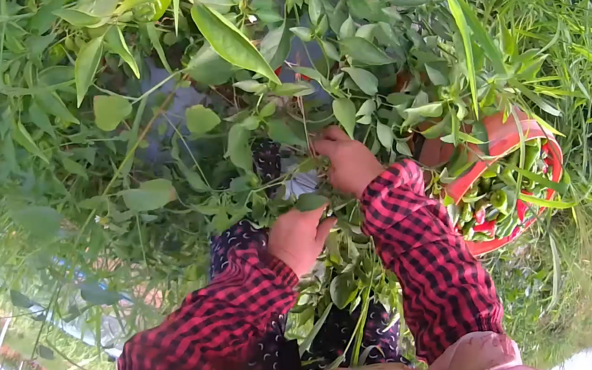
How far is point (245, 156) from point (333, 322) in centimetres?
33.9

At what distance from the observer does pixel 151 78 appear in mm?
462

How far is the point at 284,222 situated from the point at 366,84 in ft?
0.641

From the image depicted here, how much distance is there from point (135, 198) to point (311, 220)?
0.715 feet

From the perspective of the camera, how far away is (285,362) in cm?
35.9

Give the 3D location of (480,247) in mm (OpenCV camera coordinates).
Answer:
(430, 135, 542)

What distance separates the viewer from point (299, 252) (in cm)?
34.2

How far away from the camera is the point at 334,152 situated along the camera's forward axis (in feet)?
1.256

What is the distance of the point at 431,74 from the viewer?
347 millimetres

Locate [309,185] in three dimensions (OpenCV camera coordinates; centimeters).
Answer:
(3.8, 0.1, 82.2)

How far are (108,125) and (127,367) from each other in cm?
30.2

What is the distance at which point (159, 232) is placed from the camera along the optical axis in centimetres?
68.3

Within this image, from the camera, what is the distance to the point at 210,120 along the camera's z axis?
1.329 feet

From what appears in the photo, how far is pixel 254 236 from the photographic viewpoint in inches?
17.27

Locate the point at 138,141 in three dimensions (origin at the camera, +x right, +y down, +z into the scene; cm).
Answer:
(-22.6, -6.5, 36.4)

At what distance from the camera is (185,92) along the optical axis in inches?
25.37
